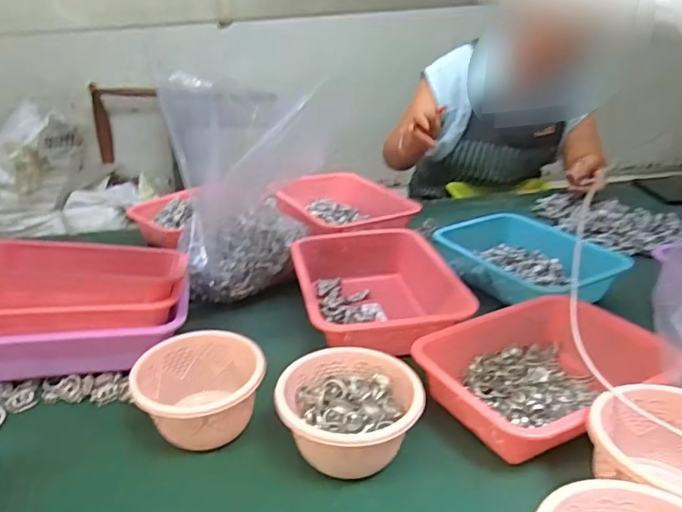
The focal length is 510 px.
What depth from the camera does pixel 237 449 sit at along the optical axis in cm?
57.2

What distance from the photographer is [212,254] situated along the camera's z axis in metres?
0.90

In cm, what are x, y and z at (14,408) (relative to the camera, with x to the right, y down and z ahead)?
(-42.6, 19.7, 61.2)

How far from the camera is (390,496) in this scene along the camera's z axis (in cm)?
51.0

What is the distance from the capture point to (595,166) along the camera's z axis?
1207 millimetres

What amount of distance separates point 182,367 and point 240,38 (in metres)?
1.50

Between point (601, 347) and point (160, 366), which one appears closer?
point (160, 366)

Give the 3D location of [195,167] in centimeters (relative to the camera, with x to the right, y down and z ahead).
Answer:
(-25.1, -14.6, 87.5)

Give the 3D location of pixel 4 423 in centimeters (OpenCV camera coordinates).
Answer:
(-43.1, 21.3, 59.7)

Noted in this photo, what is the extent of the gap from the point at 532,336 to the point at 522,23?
0.78m

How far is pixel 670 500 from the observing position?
40.6 cm

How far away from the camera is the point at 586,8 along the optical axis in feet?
3.73

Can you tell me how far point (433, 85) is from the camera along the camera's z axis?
1.38m

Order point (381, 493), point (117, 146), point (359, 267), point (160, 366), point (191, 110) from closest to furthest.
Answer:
point (381, 493)
point (160, 366)
point (191, 110)
point (359, 267)
point (117, 146)

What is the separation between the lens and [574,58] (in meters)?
1.22

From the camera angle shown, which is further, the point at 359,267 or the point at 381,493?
the point at 359,267

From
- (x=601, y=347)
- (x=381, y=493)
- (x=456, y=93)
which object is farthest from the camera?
(x=456, y=93)

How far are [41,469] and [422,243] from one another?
64.5 centimetres

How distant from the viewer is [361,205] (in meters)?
1.25

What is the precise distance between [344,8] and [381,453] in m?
0.41

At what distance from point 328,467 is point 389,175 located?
6.478 feet

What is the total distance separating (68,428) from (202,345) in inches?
7.79

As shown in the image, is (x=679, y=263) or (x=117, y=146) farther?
(x=117, y=146)
